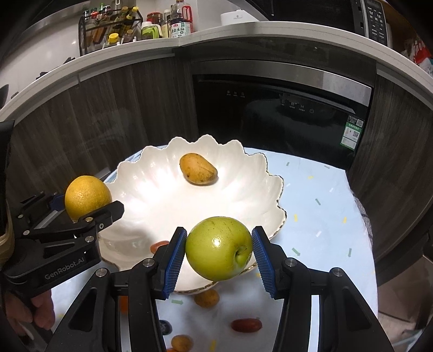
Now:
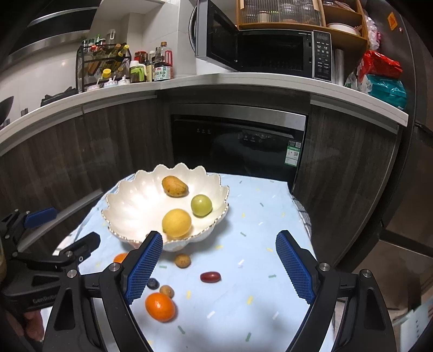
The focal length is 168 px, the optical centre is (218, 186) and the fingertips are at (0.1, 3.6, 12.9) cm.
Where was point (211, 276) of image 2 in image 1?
[248, 325]
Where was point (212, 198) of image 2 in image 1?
[253, 190]
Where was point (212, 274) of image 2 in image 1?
[250, 322]
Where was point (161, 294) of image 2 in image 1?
[173, 350]
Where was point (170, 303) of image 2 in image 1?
out of view
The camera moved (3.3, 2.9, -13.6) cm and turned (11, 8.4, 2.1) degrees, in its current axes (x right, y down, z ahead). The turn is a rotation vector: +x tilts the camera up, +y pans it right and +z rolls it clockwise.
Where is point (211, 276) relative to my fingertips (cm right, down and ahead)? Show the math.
Same point in image 1: (248, 325)
Lens distortion: too large to triangulate
Depth ≈ 23.8 cm
Right of the camera ≈ -1.2 cm
Down from the camera ≈ 14.3 cm
Offset = (right, down, depth) − fingertips = (-1.2, 14.3, 23.8) − (0.1, 3.6, 12.9) = (-1.3, 10.7, 10.9) cm
Between the fingers? no
